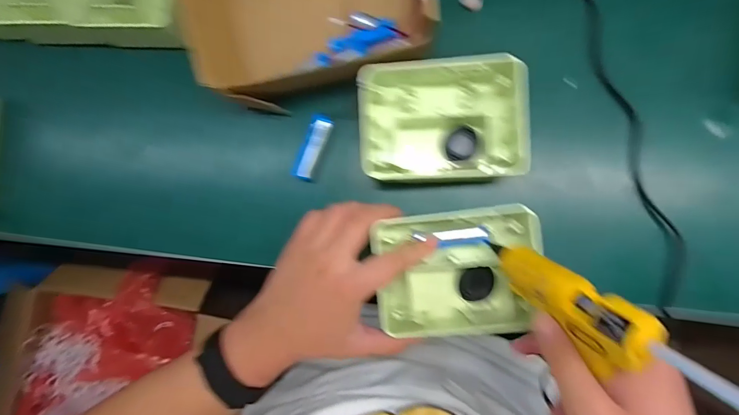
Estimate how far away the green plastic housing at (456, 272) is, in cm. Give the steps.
Edges: (370, 250), (543, 250)
Actual size ≈ 16.0 cm
Apparent size = 543 − 370 = 173 px
Focal length ≈ 370 px
Distance = focal length × actual size / apparent size = 370 × 16.0 / 173 = 34.2 cm
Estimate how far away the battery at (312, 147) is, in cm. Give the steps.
Edges: (325, 116), (300, 179)
Actual size ≈ 7.0 cm
Apparent size = √((325 − 300)² + (179 − 116)²) = 68 px
Distance = focal length × actual size / apparent size = 370 × 7.0 / 68 = 38.1 cm
